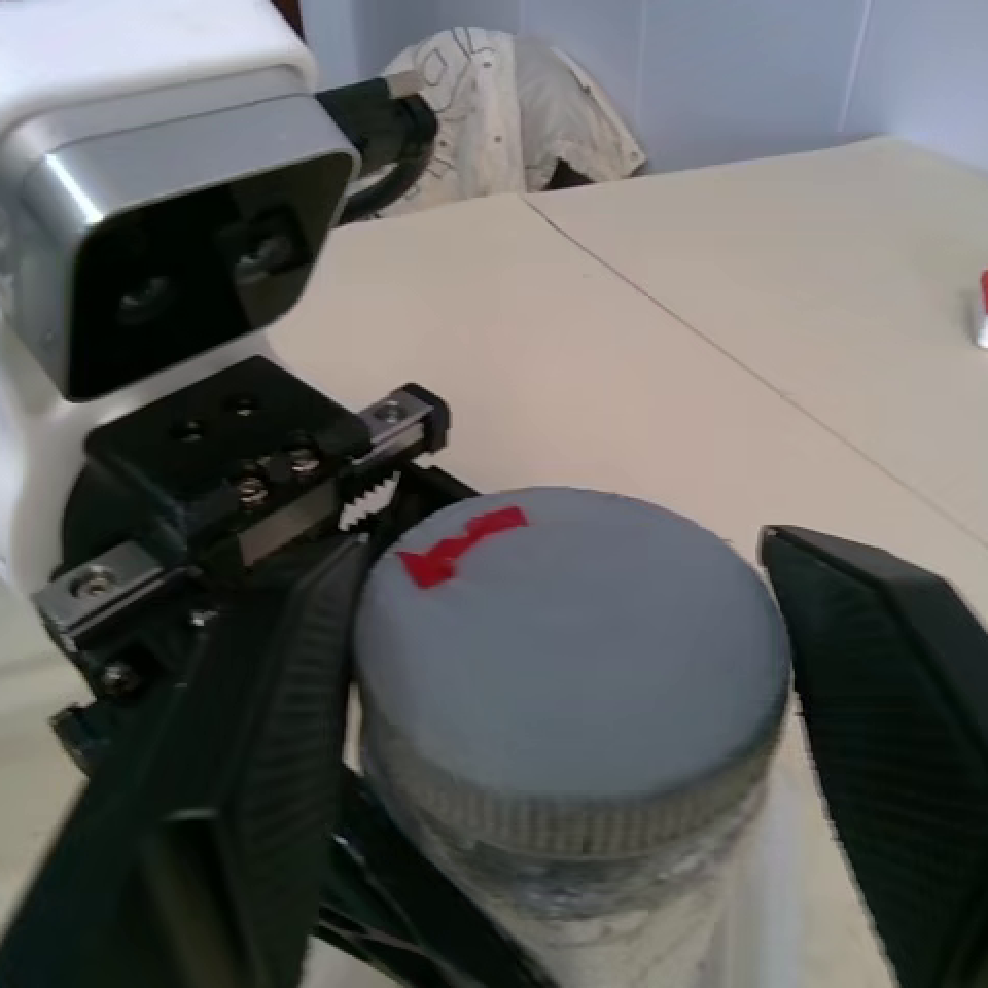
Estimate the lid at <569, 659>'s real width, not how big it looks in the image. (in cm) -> ~4.5 cm
